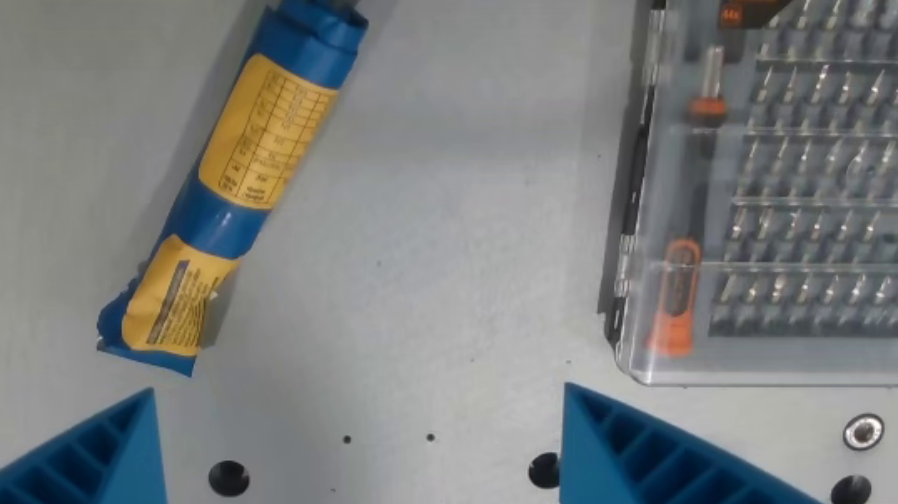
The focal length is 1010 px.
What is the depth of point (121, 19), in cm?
36.2
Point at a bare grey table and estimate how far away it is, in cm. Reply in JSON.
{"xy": [464, 306], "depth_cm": 41.5}
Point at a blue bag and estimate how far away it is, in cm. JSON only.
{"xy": [239, 174], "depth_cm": 35.2}
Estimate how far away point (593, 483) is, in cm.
14.4
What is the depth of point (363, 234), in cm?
40.0
